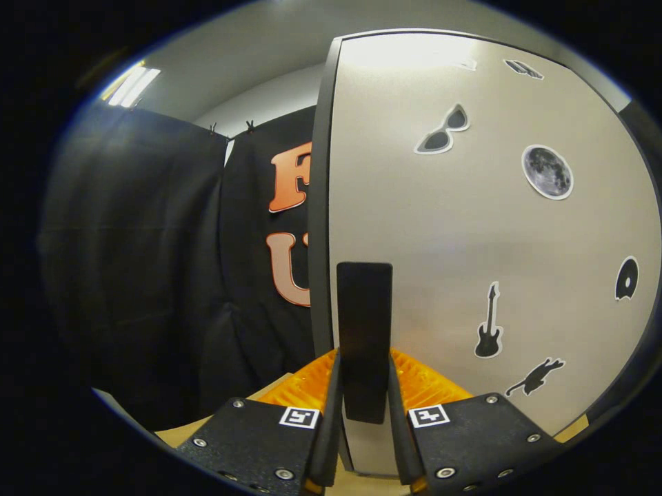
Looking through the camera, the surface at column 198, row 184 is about 894 mm away.
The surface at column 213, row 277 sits 904 mm from the camera.
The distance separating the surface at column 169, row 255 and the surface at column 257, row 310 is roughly 468 mm.
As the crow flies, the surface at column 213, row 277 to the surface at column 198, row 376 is 553 mm.
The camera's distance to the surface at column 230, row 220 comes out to 937 mm.
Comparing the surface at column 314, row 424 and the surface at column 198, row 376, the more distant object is the surface at column 198, row 376.
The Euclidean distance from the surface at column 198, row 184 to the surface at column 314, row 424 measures 1124 mm.
